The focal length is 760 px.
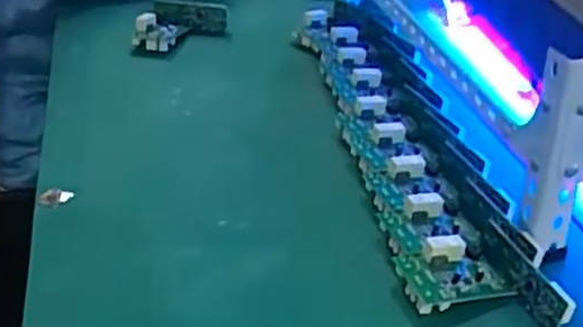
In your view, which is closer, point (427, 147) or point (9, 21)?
point (427, 147)

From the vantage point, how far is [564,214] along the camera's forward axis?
56.1cm

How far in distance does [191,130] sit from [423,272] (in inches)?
14.52

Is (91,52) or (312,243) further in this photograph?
(91,52)

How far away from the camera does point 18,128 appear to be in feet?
3.864

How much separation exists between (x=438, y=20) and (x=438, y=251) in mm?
447

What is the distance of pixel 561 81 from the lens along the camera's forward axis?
49.9 cm

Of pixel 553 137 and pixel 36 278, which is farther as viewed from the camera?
pixel 36 278

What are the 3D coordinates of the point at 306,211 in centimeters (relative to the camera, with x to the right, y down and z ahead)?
(1.3, 4.2, 65.4)

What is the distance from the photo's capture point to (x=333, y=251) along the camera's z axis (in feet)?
1.987

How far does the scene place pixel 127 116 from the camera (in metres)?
0.862

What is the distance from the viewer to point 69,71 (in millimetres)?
890

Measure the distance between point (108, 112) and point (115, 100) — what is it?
1.8 centimetres

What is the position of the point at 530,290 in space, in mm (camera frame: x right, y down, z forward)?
(170, 90, 537)

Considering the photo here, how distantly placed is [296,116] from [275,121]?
23 millimetres

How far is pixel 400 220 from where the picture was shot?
605 mm

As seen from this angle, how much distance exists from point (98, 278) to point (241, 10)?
470mm

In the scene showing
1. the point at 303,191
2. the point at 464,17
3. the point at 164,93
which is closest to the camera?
the point at 303,191

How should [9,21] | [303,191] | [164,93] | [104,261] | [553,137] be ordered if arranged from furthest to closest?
[9,21], [164,93], [303,191], [104,261], [553,137]

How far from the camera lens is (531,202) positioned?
1.883ft

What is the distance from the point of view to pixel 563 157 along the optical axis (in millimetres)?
534

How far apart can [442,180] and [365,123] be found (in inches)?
4.16

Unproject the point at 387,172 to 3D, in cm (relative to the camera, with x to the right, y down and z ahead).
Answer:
(8.3, 0.8, 65.0)
